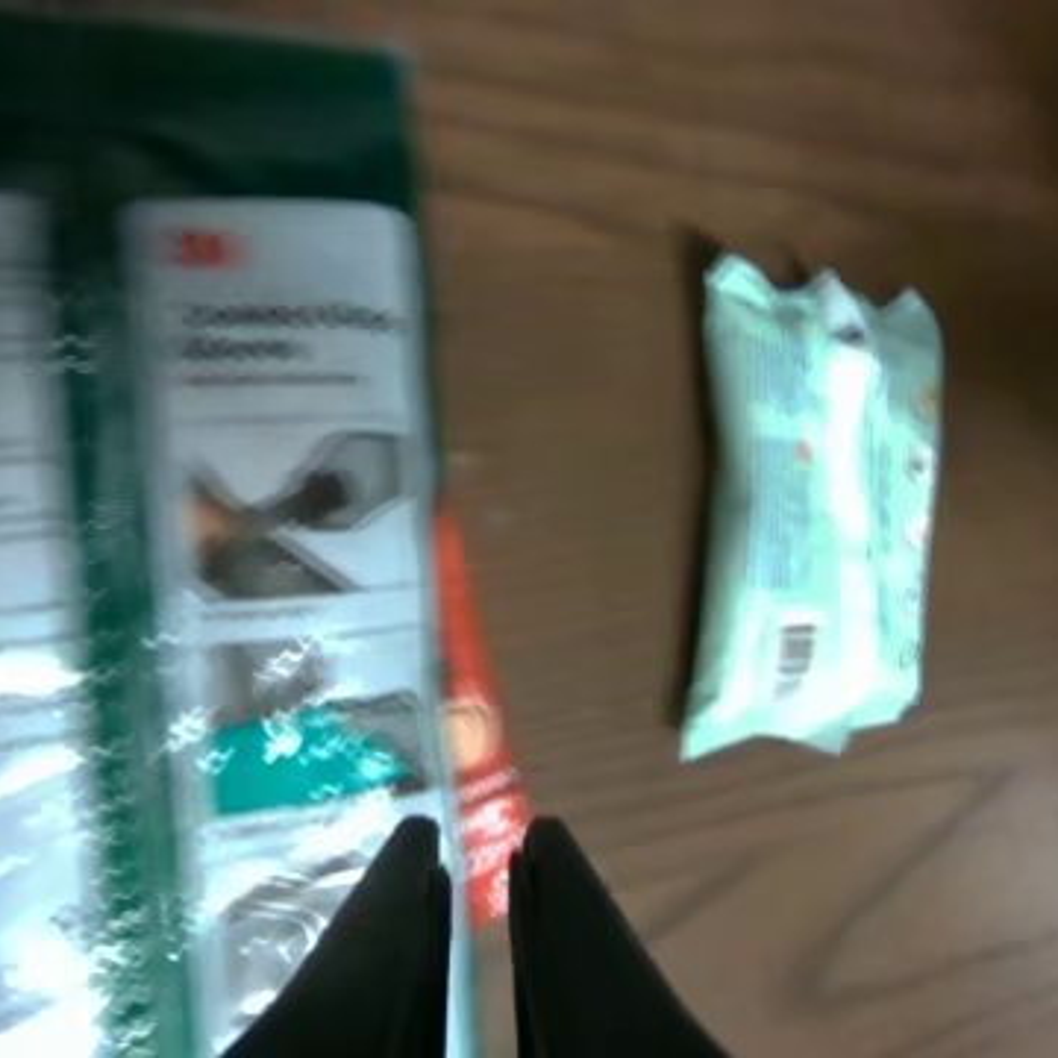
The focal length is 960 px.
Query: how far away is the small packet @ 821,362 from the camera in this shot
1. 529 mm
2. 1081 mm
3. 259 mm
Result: 3
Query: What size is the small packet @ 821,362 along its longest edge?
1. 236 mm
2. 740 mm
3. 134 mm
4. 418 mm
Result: 3
